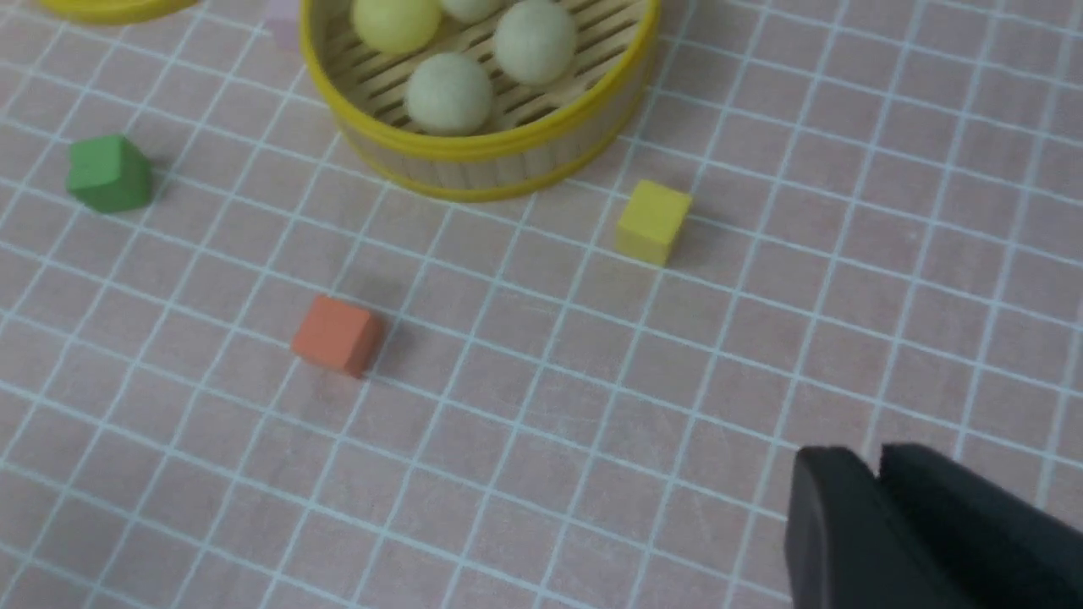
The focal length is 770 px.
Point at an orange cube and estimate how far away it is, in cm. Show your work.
Position in the image: (336, 339)
Opposite edges: (302, 323), (375, 349)
Size in the image = √((375 - 302)² + (349 - 323)²) = 77 px
Real size ≈ 4.5 cm
Depth = focal length × real size / size in the image = 770 × 4.5 / 77 = 45.0 cm
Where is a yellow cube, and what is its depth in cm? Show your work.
Position in the image: (652, 218)
Opposite edges: (635, 258), (665, 187)
Size in the image = √((665 - 635)² + (258 - 187)²) = 77 px
Real size ≈ 4.6 cm
Depth = focal length × real size / size in the image = 770 × 4.6 / 77 = 46.0 cm
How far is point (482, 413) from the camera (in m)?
0.455
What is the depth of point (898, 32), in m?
0.506
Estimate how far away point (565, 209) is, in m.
0.490
